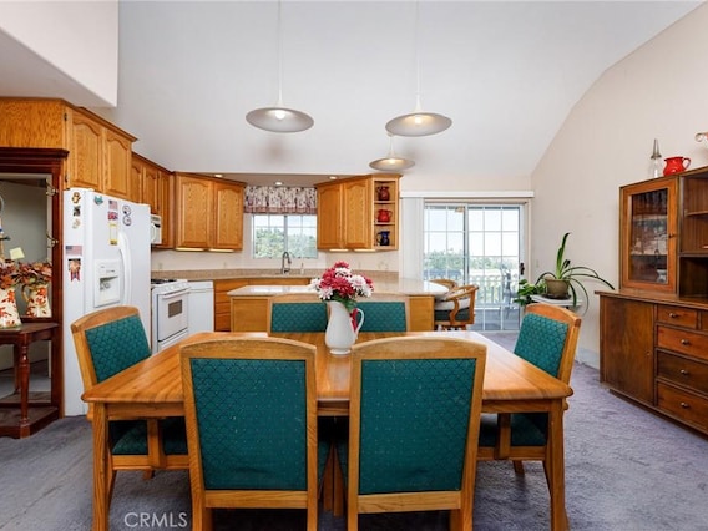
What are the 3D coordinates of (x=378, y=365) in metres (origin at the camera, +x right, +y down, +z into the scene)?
(0.07, 0.30, 1.09)

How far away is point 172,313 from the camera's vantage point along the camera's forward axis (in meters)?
4.24

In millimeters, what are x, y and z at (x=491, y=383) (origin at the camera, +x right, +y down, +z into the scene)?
(517, 442, 1362)

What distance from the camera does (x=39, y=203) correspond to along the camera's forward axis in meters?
2.94

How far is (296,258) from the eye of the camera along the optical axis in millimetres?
6148

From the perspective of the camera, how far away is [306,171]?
5.03 m

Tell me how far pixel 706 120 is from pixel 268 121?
326 centimetres

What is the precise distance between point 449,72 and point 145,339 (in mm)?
3731

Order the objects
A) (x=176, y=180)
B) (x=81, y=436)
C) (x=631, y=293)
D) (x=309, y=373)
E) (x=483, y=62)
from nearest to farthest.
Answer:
(x=309, y=373) → (x=81, y=436) → (x=631, y=293) → (x=483, y=62) → (x=176, y=180)

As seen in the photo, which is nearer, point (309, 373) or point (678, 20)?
point (309, 373)

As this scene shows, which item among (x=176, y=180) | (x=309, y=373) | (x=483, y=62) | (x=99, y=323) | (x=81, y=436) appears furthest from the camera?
(x=176, y=180)

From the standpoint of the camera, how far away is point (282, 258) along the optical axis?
239 inches

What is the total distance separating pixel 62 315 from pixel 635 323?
4.40m

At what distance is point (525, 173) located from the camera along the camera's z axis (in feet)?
17.1

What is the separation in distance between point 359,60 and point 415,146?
148cm

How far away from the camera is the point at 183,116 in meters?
4.18

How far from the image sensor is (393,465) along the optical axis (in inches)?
46.1

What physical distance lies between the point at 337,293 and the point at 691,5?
12.0 feet

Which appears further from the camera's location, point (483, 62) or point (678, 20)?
point (483, 62)

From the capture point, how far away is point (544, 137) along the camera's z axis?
4667 millimetres

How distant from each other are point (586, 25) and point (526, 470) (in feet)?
12.4

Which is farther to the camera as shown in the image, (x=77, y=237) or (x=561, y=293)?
(x=561, y=293)

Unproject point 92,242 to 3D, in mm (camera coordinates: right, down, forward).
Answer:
(-1997, -176, 2789)
